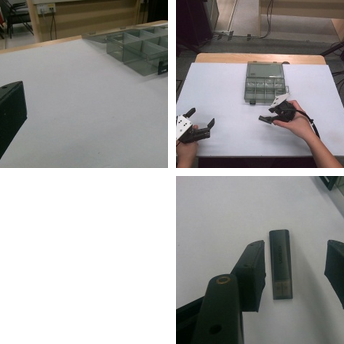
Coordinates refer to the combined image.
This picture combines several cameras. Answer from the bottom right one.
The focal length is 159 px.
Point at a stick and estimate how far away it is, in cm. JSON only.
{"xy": [281, 263], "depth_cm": 13.4}
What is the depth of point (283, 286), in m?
0.130
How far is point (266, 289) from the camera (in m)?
0.137
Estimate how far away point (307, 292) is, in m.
0.134
